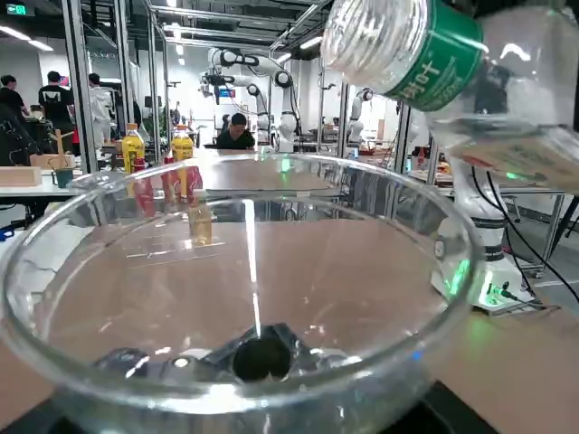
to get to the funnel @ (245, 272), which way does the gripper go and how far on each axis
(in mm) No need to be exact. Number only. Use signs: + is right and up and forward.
[-12, 27, 7]
